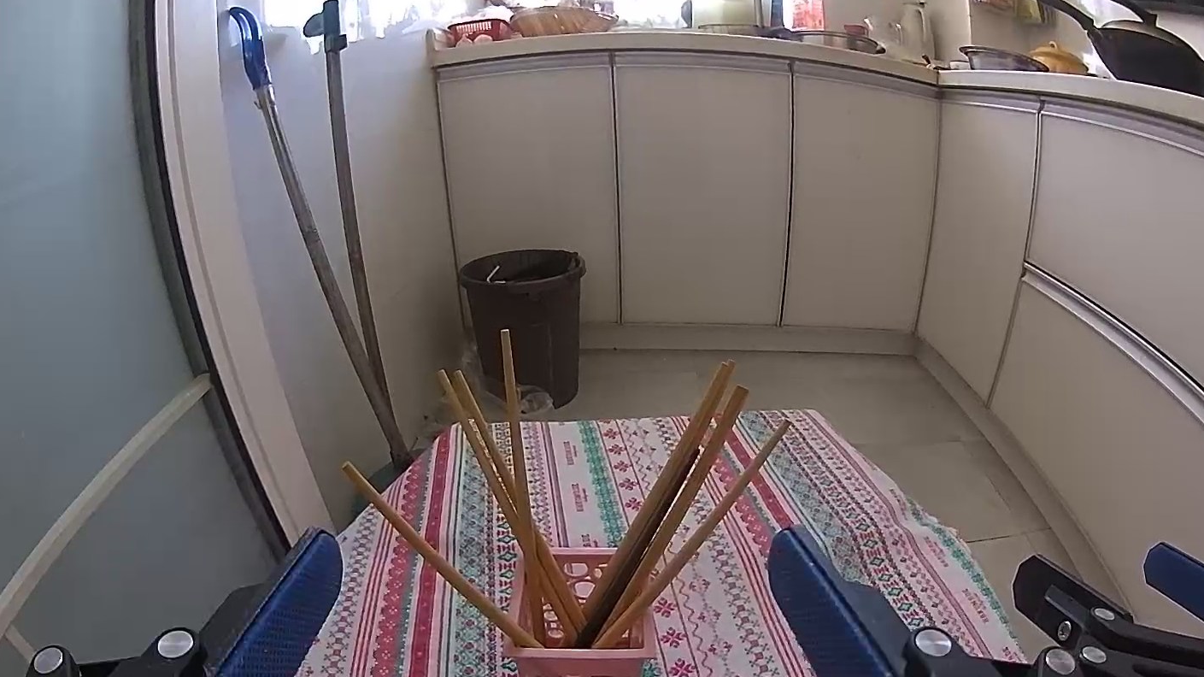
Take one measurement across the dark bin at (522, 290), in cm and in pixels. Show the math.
Real size ≈ 21.4 cm
Edge pixels: (473, 323), (578, 329)
Apparent size = sqrt((578 - 473)^2 + (329 - 323)^2) = 105 px
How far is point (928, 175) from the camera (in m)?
0.974
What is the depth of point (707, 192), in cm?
110.3
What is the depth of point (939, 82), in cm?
83.6
